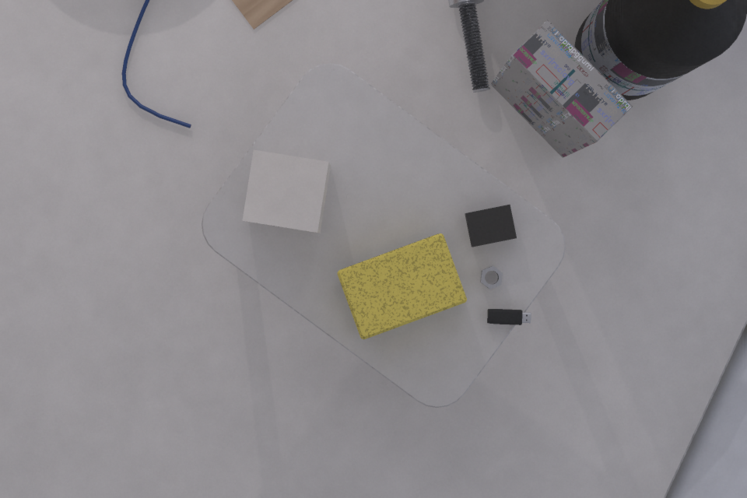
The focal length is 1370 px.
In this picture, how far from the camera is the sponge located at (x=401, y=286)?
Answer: 1.036 meters.
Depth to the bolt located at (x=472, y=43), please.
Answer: 1.171 meters.
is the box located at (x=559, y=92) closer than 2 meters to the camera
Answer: Yes.
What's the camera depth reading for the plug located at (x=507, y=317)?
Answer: 1.064 meters.
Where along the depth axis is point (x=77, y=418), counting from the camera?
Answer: 1.194 meters.
